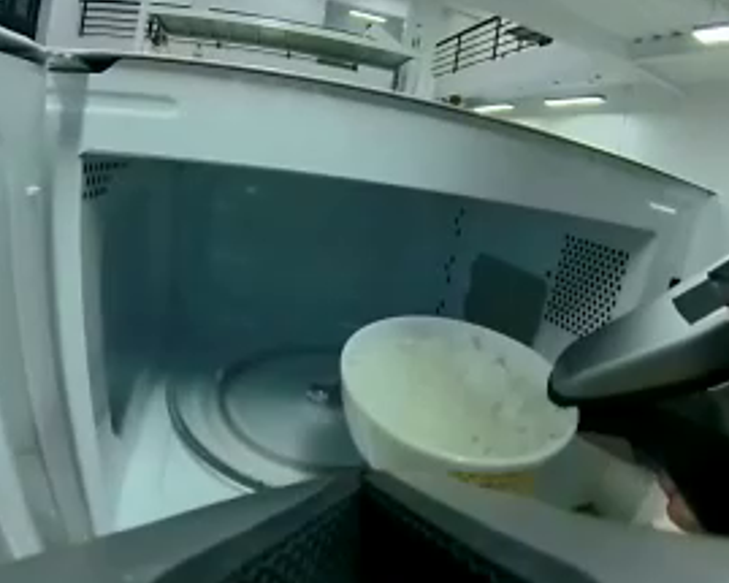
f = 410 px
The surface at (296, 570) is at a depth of 7.9 cm.
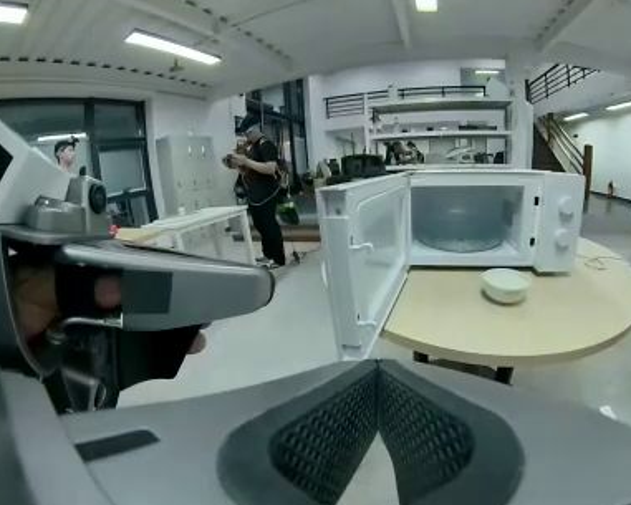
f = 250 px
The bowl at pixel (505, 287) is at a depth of 38.2 cm.
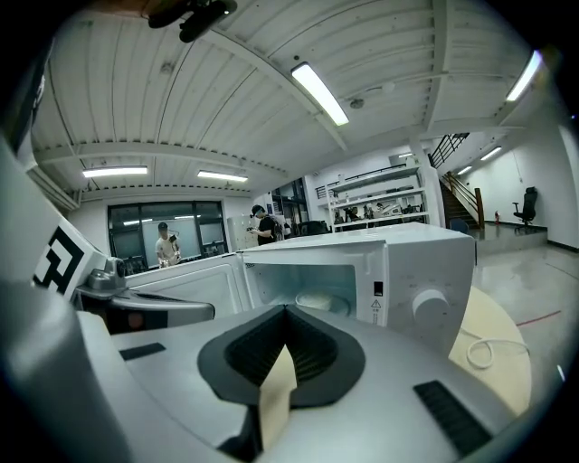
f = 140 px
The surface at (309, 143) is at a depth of 260.4 cm.
